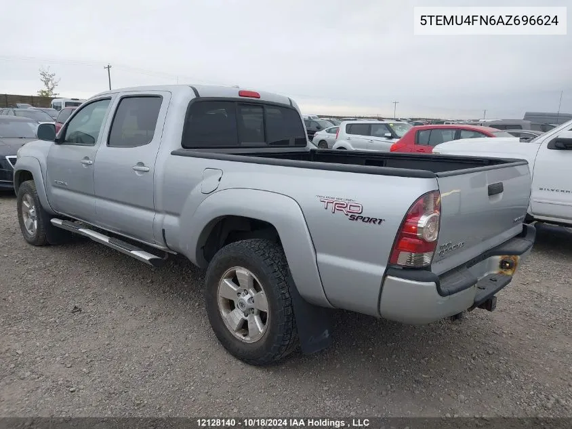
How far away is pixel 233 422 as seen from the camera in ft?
8.34

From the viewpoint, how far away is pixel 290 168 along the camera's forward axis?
272cm

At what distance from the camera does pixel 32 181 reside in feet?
17.6

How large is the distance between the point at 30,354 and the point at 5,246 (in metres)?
2.95

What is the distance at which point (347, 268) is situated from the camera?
2.42 metres

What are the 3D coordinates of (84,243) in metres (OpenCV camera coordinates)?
(-2.53, 0.37, 5.66)

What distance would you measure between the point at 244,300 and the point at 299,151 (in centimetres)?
201

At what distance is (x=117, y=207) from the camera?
13.0ft

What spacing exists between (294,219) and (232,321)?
3.18ft

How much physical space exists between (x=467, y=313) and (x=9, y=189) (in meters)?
8.60

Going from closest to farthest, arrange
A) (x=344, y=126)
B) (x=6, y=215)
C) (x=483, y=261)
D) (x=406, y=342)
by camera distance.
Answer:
(x=483, y=261) → (x=406, y=342) → (x=6, y=215) → (x=344, y=126)

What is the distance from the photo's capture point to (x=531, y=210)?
5619 millimetres

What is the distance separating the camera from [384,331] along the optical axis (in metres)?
3.58

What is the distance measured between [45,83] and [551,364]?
69.9 metres

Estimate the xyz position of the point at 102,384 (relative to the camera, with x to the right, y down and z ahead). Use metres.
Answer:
(-1.16, 1.07, 2.84)

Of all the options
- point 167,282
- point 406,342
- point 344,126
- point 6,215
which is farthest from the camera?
point 344,126

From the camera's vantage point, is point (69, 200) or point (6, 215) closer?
point (69, 200)

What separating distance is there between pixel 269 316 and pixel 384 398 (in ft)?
2.84

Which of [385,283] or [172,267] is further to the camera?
[172,267]

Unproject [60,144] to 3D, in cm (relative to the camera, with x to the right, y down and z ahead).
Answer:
(-241, -75, 481)

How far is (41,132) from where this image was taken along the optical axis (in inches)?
187

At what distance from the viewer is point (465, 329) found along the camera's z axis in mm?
3643

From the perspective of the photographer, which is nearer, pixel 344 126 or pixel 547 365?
pixel 547 365
